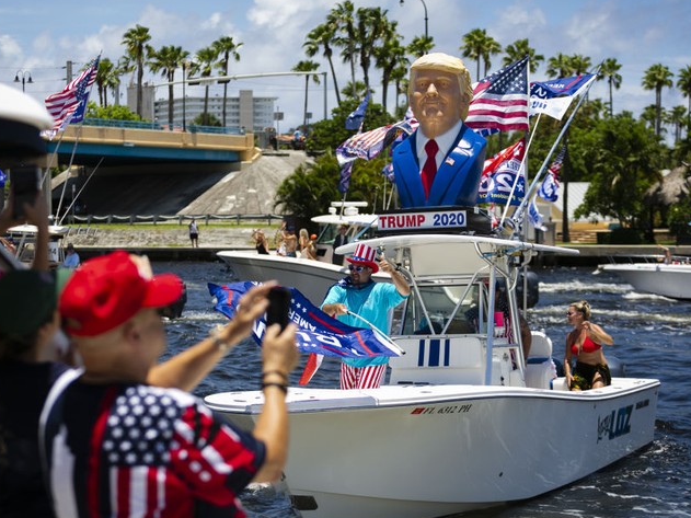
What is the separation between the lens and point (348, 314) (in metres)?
10.7

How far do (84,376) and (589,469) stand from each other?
9.54m

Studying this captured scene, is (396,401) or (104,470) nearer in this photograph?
(104,470)

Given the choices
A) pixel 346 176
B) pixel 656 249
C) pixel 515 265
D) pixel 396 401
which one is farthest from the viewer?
pixel 656 249

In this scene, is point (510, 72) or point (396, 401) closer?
point (396, 401)

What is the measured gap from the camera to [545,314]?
3182 centimetres

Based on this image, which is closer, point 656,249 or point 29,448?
point 29,448

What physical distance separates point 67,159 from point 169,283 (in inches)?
3003

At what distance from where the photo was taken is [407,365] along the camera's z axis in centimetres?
1100

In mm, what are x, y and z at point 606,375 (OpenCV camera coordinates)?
(2899, 1291, 12709)

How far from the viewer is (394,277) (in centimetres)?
1064

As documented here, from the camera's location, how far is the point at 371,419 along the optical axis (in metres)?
9.38

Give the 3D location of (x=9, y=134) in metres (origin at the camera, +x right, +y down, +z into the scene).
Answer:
(-1.07, -0.40, 3.62)

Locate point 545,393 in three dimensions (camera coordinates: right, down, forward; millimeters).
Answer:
(1847, 1242, 10526)

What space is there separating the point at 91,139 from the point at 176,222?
7.59 meters

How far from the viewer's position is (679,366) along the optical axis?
22.5 m

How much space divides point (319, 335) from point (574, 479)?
3844 millimetres

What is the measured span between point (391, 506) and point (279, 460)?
21.9 ft

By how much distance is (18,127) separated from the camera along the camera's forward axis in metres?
3.65

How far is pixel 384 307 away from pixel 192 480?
7725 millimetres

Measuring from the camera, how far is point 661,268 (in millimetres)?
36573

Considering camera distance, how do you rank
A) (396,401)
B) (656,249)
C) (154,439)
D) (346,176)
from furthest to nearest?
(656,249)
(346,176)
(396,401)
(154,439)

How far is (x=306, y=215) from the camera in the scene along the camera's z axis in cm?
6492
